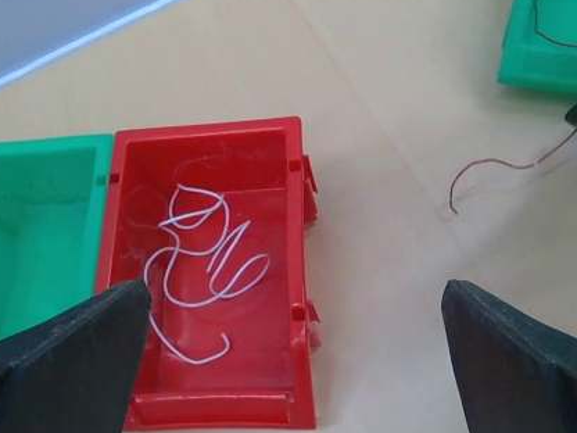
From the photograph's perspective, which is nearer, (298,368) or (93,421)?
(93,421)

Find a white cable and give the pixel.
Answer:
(207,287)

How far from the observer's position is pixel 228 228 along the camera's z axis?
38.9 centimetres

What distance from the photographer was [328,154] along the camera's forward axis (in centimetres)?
41.0

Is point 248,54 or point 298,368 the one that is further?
point 248,54

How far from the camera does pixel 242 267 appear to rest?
37.5 cm

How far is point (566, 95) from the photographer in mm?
396

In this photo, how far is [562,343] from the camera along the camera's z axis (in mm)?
94

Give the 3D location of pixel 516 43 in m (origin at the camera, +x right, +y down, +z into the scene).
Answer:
(0.155, -0.117, 0.362)

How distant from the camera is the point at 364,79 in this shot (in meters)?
0.43

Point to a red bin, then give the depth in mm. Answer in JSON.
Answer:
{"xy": [286, 142], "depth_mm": 327}

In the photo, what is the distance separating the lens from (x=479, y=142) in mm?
393

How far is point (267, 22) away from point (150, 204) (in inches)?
8.00

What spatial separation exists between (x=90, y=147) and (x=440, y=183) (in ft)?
0.78

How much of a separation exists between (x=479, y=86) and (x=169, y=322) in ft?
0.94

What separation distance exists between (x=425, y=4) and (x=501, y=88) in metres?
0.10

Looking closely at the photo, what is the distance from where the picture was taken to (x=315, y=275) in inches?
14.69

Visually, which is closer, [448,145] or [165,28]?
[448,145]

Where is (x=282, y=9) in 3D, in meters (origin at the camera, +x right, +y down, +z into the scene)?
(-0.005, -0.180, 0.476)
